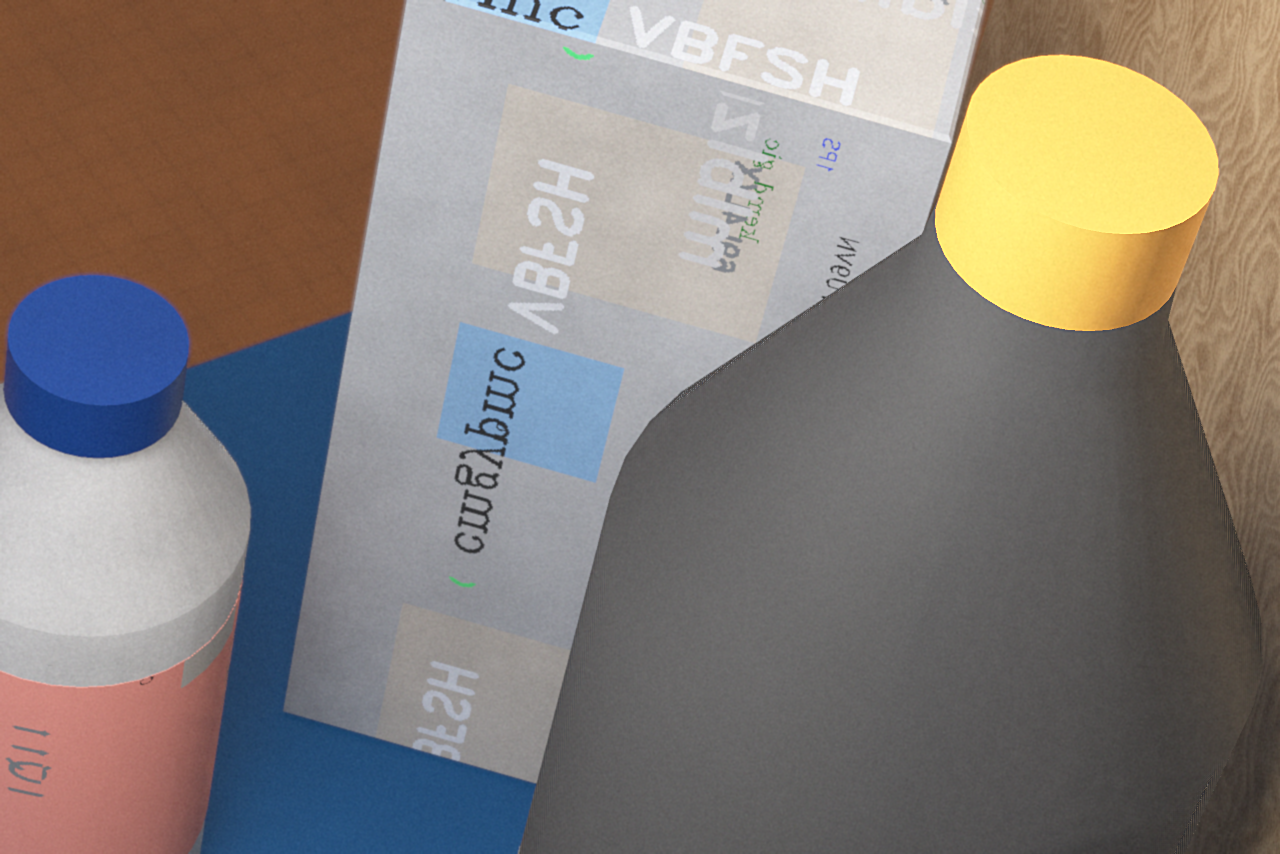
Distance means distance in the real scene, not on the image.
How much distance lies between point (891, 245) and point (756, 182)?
25mm

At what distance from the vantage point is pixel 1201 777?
0.48 metres

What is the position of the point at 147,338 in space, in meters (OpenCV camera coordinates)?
(-0.082, -0.015, 0.631)

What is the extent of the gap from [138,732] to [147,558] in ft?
0.13

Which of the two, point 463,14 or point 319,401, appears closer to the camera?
point 463,14

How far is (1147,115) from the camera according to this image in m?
0.45

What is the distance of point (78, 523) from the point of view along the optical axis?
2.081ft

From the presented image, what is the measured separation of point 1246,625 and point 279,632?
321 mm

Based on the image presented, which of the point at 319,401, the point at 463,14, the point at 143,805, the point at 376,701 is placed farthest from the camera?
the point at 319,401

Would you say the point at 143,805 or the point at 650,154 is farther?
the point at 143,805

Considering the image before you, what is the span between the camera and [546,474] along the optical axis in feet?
2.27

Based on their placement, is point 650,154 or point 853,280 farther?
point 650,154

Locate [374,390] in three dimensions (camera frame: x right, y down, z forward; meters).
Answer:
(-0.048, -0.007, 0.688)

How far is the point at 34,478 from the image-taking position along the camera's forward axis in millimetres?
633

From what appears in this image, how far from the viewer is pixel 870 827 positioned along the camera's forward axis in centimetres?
46.5

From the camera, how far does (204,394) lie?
813 millimetres

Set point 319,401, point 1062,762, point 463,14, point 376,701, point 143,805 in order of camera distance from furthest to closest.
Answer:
point 319,401
point 376,701
point 143,805
point 463,14
point 1062,762

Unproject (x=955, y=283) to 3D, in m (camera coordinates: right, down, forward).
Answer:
(0.037, -0.017, 0.445)

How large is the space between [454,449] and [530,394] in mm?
22

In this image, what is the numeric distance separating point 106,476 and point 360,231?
1.45 meters

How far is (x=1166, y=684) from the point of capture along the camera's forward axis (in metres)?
0.47

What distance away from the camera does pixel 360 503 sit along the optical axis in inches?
27.94

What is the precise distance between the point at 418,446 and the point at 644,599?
0.22 meters
